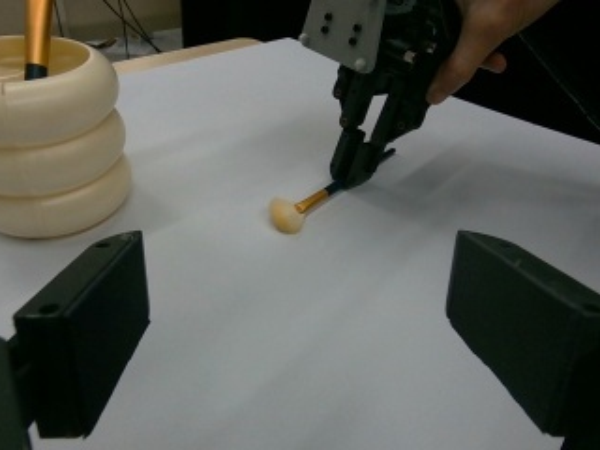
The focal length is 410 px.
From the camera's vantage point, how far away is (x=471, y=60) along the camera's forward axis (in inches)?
9.73

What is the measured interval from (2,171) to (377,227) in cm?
23.9

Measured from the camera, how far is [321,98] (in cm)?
47.9

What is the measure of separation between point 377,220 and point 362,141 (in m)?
0.062

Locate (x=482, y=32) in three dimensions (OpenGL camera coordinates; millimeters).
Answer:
(103, 109, -238)

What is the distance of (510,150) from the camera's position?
1.406ft

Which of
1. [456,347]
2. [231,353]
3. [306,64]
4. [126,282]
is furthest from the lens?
[306,64]

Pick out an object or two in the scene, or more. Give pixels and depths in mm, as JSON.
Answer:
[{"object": "cup", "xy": [25, 132], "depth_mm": 195}]

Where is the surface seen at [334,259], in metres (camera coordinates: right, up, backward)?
(0.022, -0.023, -0.270)

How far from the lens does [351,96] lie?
11.94 inches

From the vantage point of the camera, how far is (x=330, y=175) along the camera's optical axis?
0.333m

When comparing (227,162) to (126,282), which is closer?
(126,282)

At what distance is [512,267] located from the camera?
83mm

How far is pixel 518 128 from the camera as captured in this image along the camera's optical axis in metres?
0.475

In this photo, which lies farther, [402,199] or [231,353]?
[402,199]

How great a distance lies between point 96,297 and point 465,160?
1.278 feet

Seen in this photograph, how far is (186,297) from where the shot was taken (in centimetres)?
22.8

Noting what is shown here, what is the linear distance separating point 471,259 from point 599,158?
440 mm
